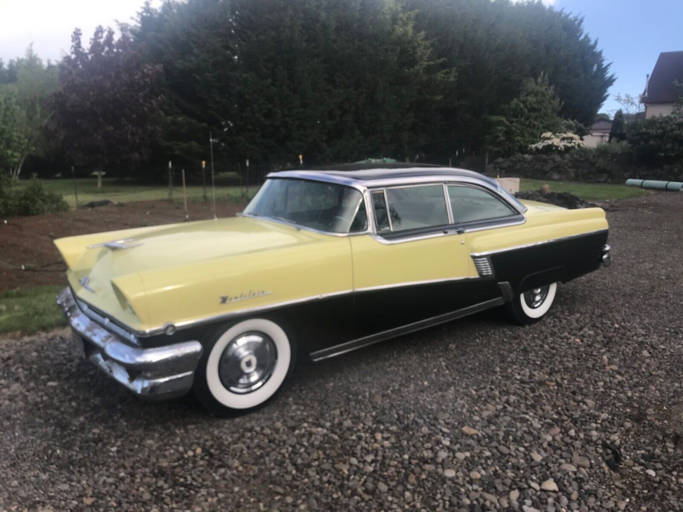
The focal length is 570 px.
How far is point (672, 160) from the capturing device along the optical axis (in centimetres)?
1997

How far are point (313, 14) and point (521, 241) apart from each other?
19.4 metres

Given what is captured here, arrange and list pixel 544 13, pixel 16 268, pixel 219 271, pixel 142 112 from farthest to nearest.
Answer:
pixel 544 13, pixel 142 112, pixel 16 268, pixel 219 271

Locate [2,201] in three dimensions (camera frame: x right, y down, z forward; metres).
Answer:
(-6.17, -1.00, 10.33)

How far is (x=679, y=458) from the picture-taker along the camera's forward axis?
2.94 m

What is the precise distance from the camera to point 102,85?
68.4ft

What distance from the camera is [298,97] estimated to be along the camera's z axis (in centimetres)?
2072

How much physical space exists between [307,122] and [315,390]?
18.5m

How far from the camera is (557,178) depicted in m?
21.4

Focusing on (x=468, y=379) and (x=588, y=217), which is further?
(x=588, y=217)

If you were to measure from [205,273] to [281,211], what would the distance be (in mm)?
1362

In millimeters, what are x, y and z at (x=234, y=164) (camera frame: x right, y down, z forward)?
(-3990, -3432, 21141)

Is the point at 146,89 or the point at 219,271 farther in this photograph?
the point at 146,89

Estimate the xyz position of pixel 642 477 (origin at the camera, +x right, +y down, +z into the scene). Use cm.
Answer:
(148, 109, 279)

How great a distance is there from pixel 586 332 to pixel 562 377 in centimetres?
106

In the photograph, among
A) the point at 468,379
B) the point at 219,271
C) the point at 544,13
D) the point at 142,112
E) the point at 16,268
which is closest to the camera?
the point at 219,271

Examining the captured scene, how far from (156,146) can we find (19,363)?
19.8 metres

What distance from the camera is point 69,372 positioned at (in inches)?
159

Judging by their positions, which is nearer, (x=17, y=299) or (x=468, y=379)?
(x=468, y=379)

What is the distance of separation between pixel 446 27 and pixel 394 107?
7.41 m

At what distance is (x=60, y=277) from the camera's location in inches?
267

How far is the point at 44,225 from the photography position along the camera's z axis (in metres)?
9.80

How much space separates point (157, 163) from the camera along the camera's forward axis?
23.1 m
